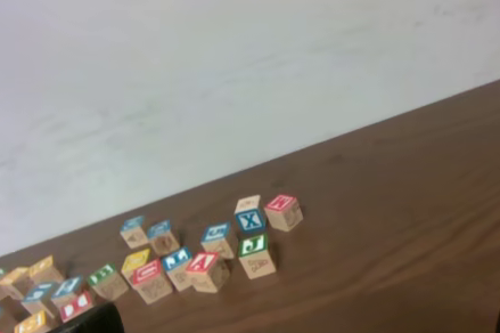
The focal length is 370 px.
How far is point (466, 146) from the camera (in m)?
0.477
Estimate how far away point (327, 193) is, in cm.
48.3
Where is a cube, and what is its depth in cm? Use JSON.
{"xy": [175, 262], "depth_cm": 39.5}
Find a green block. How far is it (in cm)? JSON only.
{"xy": [254, 245], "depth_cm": 37.7}
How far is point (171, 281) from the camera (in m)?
0.408
